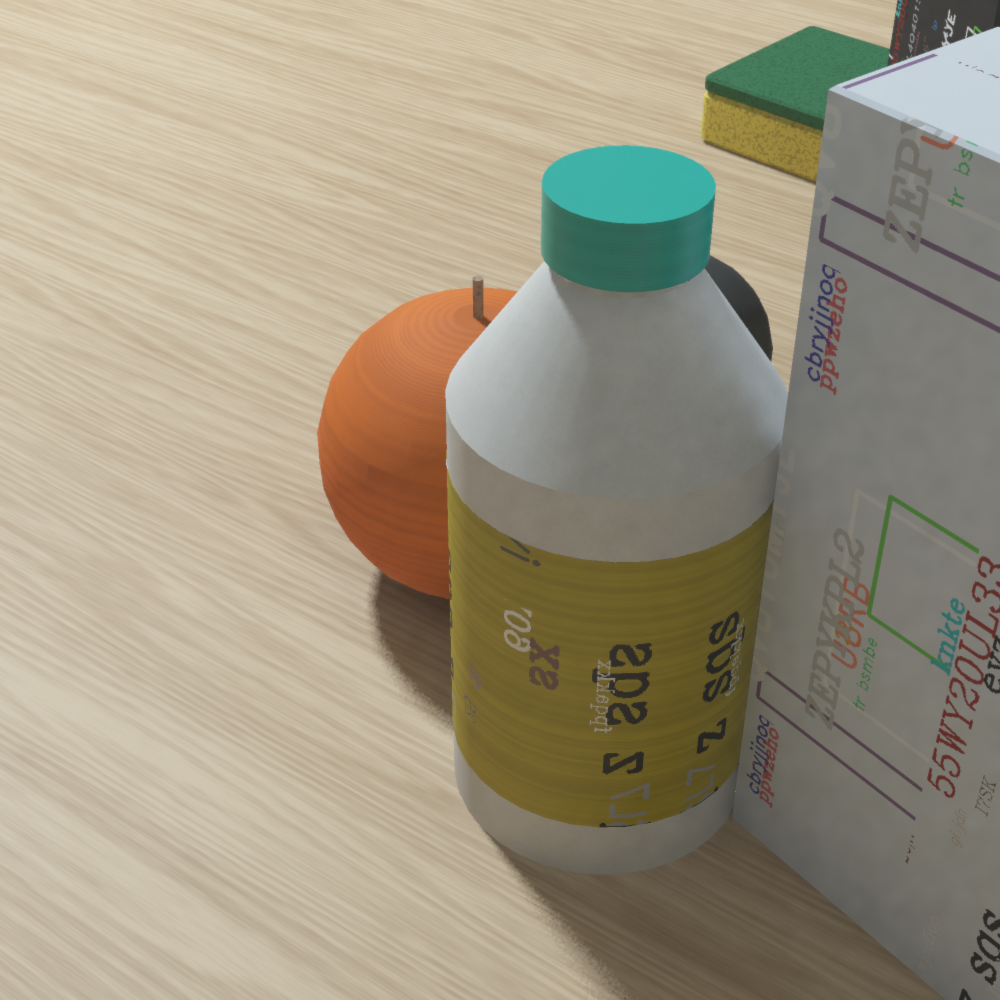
<question>distance from camera to the bottle near (609, 527)? Reply in plain English.</question>
<answer>0.280 m from the camera.</answer>
<question>distance from camera to the point at (867, 499)? Reply in plain English.</question>
<answer>0.275 m from the camera.</answer>
<question>distance from camera to the point at (757, 322)? Reply in plain English.</question>
<answer>0.431 m from the camera.</answer>
<question>distance from camera to the point at (844, 535)? Reply in plain English.</question>
<answer>0.284 m from the camera.</answer>
<question>distance from camera to the point at (44, 365)? Reply in plain English.</question>
<answer>0.494 m from the camera.</answer>
<question>distance from camera to the point at (997, 7)? Reply in plain English.</question>
<answer>0.376 m from the camera.</answer>
<question>Tell me the distance between the point at (844, 535) and the point at (867, 499). Reply in plain English.</question>
<answer>The distance is about 0.011 m.</answer>
